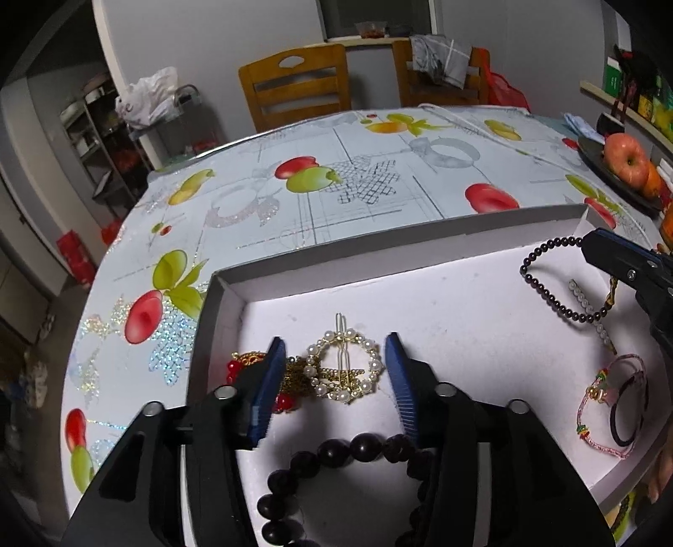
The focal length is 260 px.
the point at [361, 490] camera range	3.6 inches
deeper of the point at [506, 231] and the point at [272, 243]	The point at [272, 243]
the point at [483, 267] vs the point at [446, 340] nearer camera	The point at [446, 340]
